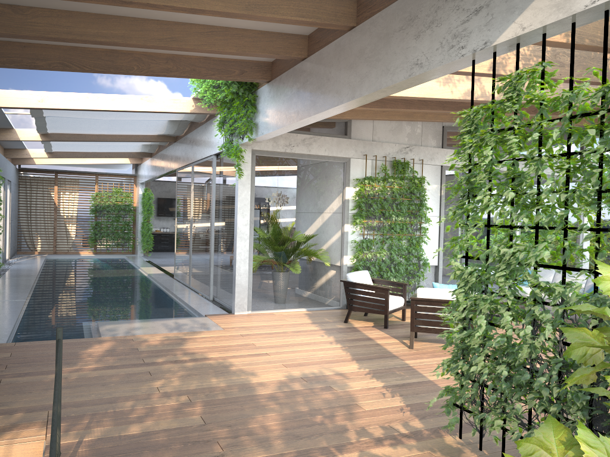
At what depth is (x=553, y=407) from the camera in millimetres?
2959

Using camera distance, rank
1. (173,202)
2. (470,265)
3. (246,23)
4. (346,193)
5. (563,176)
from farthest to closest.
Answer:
(173,202)
(346,193)
(246,23)
(470,265)
(563,176)

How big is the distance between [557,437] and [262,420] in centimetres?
333

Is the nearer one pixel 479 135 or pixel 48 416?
pixel 479 135

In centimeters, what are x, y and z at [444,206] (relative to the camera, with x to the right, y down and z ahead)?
(266, -42, 1009)

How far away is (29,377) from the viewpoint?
494 centimetres

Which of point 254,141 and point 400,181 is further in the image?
point 400,181

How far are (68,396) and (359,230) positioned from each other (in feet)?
19.0

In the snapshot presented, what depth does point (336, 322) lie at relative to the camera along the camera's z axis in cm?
804

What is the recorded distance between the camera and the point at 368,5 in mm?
4857

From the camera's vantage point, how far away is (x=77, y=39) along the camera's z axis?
510 cm

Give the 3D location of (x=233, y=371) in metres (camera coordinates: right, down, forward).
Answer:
(-0.72, 1.44, 5.32)

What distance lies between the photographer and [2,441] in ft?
11.7

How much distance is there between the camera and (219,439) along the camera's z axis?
369 centimetres

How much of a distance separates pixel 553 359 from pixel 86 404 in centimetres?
351

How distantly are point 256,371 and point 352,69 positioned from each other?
3131mm

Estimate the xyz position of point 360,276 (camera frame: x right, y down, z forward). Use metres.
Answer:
(0.87, 0.75, 8.22)

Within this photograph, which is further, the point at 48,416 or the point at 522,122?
the point at 48,416

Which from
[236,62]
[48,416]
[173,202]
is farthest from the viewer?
[173,202]

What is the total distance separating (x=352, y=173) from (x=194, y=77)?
3506 mm

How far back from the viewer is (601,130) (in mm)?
2791

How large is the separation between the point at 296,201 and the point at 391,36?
4649mm

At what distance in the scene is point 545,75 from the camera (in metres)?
3.22
